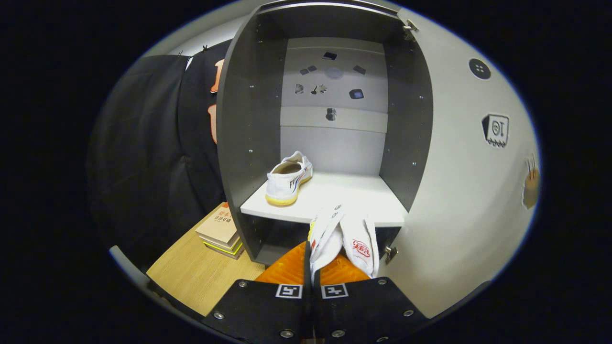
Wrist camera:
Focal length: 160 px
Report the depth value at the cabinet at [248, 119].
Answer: Roughly 305 mm from the viewpoint.
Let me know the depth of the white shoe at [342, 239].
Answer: Maybe 118 mm.
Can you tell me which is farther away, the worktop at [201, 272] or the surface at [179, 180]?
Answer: The surface at [179, 180] is further.
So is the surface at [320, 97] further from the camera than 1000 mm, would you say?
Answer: no
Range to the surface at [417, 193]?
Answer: The surface at [417, 193] sits about 242 mm away.
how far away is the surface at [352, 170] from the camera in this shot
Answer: Roughly 541 mm from the viewpoint.
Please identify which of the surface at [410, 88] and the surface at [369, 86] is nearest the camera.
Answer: It looks like the surface at [410, 88] is nearer.
